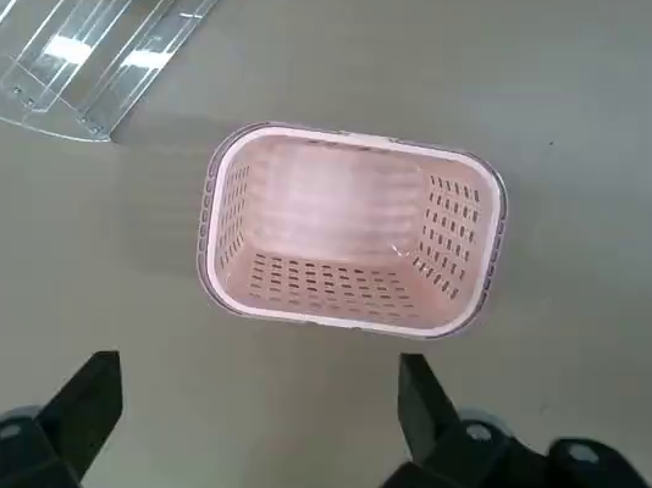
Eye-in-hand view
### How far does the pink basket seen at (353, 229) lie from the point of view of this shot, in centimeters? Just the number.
64.4

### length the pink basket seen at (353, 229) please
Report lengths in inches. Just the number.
11.8

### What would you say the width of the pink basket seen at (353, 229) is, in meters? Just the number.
0.200

